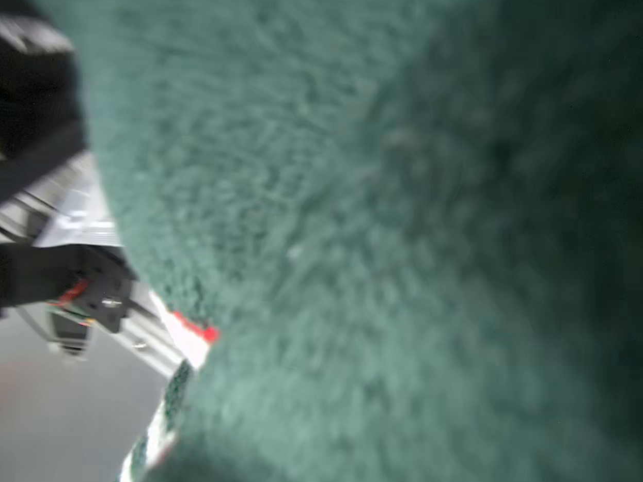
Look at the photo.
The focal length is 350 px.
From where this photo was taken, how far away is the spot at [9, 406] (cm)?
It's roughly 52.5 centimetres from the lens.

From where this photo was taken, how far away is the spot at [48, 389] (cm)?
It's roughly 47.7 centimetres from the lens.

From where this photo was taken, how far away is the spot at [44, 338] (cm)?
It's roughly 47.1 centimetres from the lens.

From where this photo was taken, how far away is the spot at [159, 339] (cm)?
It's roughly 37.4 centimetres from the lens.

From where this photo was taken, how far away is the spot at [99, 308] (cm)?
It's roughly 39.2 centimetres from the lens.

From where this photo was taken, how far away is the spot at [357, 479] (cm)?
It's roughly 6.3 centimetres from the lens.

